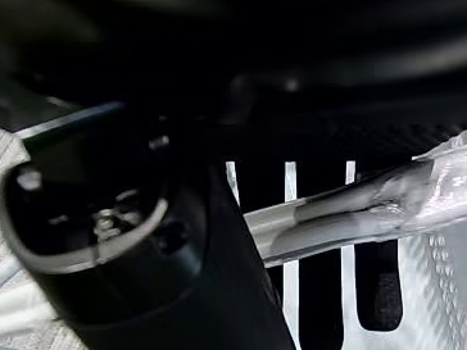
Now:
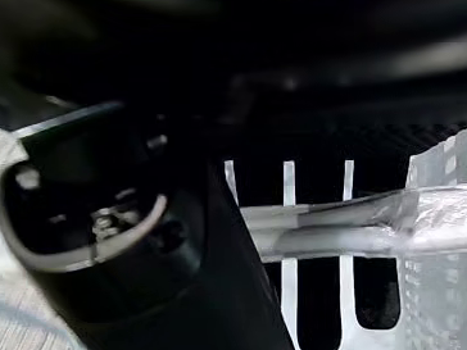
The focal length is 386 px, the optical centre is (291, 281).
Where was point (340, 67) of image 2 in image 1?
on the gripper
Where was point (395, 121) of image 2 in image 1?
on the gripper
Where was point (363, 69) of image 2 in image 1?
on the gripper
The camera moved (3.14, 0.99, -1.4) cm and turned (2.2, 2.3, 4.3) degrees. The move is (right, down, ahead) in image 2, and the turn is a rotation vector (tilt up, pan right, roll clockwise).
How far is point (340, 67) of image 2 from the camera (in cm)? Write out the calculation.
In image 1: it moves with the camera, so can't triangulate
Estimated depth ~ 4.9 cm
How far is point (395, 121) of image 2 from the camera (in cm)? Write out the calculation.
In image 1: it moves with the camera, so can't triangulate
Estimated depth ~ 5.9 cm
